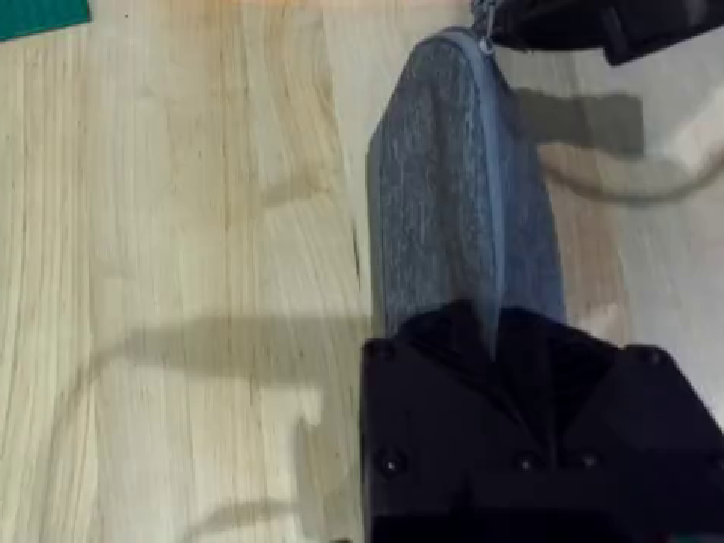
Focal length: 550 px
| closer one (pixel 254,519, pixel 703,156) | pixel 254,519 |
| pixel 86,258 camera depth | 0.282 m |
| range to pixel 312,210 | 0.291 m |
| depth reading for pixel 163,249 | 0.284 m |
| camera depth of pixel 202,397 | 0.270 m |
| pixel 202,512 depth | 0.259 m |
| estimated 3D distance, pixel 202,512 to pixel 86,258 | 0.140 m |
